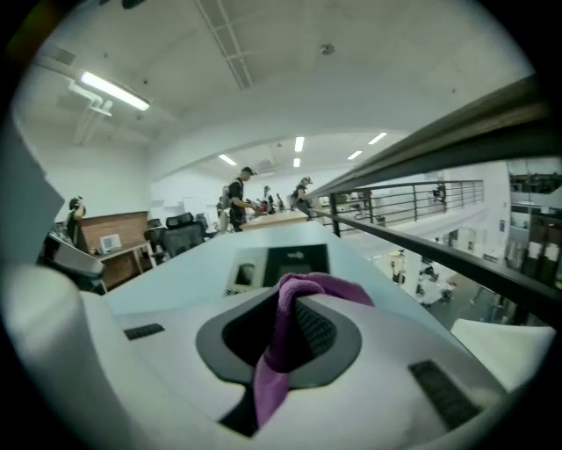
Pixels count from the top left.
Compute the depth of the point at (177,164) in camera coordinates. -> 2.350 m
Check whether the distance from the camera to the point at (203,134) is below 1 m. -> No
Depth-wise, which is further back, the point at (209,293) or the point at (255,235)? -> The point at (255,235)
Relative to the camera, is the point at (303,130) nearer than the point at (186,283)? -> No
depth from camera for the point at (199,276) -> 0.358 m
How far do you reckon the point at (255,235) is from the point at (203,134)? -> 2.725 m
Please determine how far apart the point at (303,130) and the point at (186,283) are. -> 2.640 m
